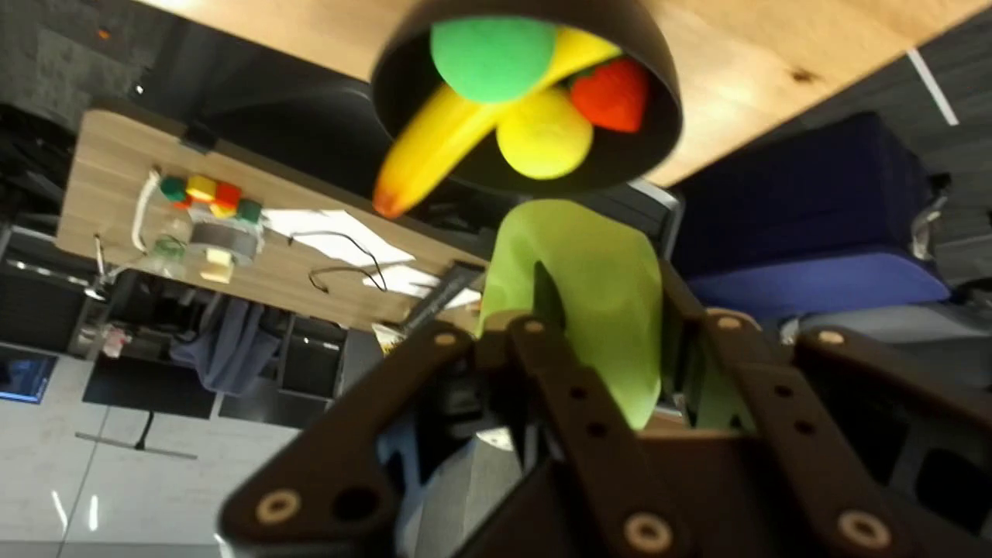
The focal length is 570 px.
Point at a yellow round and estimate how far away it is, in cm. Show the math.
Location: (547, 135)
Edges: (510, 164), (578, 111)
Size in pixels = √((578 - 510)² + (164 - 111)²) = 86 px
Physical size ≈ 5.2 cm
Distance from the camera = focal length × physical size / size in pixels = 570 × 5.2 / 86 = 34.5 cm
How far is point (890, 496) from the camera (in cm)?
8.2
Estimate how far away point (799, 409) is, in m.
0.090
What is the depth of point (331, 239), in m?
1.084
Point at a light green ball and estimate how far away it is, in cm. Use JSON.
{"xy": [597, 264], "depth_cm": 15.5}
